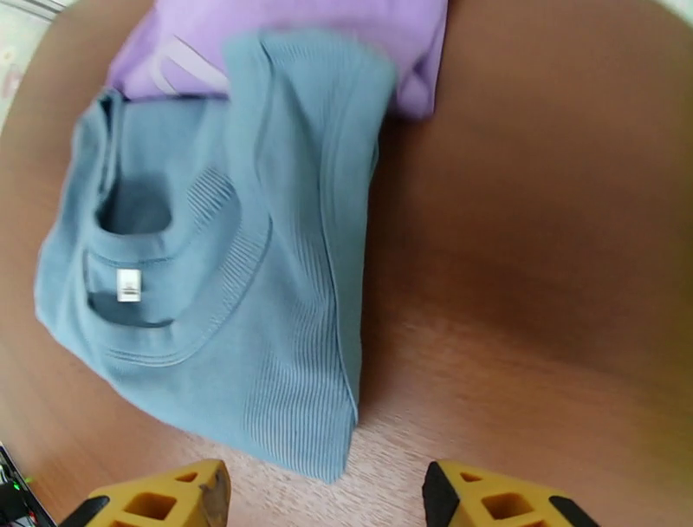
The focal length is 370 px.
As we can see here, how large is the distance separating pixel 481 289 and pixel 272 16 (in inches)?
5.95

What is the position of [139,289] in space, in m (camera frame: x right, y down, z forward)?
(-0.097, 0.001, 0.158)

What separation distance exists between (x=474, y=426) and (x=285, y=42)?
0.175m

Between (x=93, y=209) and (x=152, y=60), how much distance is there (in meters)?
0.091

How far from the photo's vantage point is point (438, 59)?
0.431ft

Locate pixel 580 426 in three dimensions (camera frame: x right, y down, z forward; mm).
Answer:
(109, 63, 126)

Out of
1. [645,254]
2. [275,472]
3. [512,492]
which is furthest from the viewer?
[275,472]

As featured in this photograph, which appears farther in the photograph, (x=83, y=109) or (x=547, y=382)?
(x=83, y=109)

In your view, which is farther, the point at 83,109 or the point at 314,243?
the point at 83,109

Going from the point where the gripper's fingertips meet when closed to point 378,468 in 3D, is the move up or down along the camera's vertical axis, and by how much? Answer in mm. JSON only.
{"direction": "down", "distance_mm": 35}

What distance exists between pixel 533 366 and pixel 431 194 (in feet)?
0.274

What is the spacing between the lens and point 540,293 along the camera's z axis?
13.3cm

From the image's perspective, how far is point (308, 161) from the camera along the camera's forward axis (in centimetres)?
12.3

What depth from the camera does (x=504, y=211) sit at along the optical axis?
136mm

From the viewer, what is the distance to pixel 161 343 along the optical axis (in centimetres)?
15.7

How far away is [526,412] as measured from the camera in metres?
0.135

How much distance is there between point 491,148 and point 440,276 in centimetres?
6.0

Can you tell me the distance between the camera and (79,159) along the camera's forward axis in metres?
0.176

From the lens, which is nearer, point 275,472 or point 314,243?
point 314,243

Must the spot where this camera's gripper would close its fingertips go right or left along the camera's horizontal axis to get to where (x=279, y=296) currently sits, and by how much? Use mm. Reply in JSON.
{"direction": "left", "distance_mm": 24}

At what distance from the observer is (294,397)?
136mm

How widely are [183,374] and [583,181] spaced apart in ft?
0.650

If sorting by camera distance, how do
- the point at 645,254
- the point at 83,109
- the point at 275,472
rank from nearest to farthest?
the point at 645,254 → the point at 275,472 → the point at 83,109

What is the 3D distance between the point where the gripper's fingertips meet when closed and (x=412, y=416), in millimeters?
67

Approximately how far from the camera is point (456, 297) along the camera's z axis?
0.143 m

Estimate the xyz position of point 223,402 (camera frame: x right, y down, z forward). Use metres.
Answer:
(-0.050, 0.049, 0.145)

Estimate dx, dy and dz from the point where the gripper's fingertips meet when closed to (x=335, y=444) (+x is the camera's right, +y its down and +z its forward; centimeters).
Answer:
(-0.4, 1.3, 4.5)
